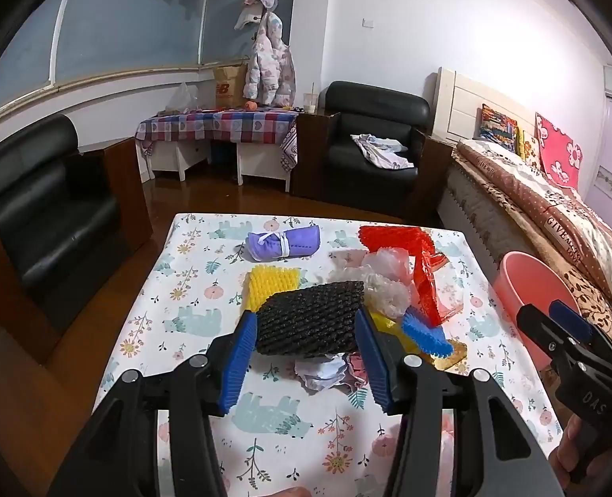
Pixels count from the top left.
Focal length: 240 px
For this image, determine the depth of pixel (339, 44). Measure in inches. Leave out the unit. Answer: 56.1
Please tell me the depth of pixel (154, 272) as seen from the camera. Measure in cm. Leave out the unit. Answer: 26.9
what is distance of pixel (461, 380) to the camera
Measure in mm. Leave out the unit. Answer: 63
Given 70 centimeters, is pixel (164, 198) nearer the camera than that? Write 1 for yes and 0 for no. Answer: 0
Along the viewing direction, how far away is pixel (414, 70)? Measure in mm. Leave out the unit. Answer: 1407
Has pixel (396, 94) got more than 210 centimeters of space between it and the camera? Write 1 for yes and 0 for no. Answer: 0
